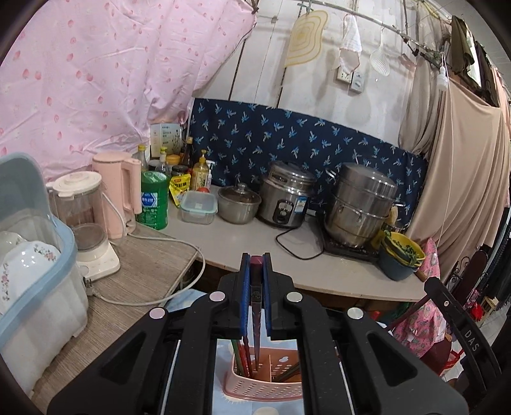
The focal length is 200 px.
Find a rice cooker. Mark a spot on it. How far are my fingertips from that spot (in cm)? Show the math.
Where the fingertips would meet: pixel (255, 258), depth ≈ 13.1 cm
Rice cooker: pixel (286, 192), depth ≈ 79.5 cm
Forward = object depth - fingertip depth = 79.5 - 13.1 = 66.4 cm
Right of the fingertips ≈ 12.4 cm
Down from the fingertips ≈ -9.5 cm
Total distance = √(forward² + right² + down²) = √(66.4² + 12.4² + (-9.5)²) = 68.2 cm
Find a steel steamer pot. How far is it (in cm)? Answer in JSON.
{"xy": [361, 203], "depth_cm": 67.6}
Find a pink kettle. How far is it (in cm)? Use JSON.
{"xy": [119, 170], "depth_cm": 42.7}
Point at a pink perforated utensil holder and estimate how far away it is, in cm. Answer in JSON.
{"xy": [274, 360], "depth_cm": 26.5}
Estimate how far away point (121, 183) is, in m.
0.443
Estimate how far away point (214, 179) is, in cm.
115.9
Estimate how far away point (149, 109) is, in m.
0.687
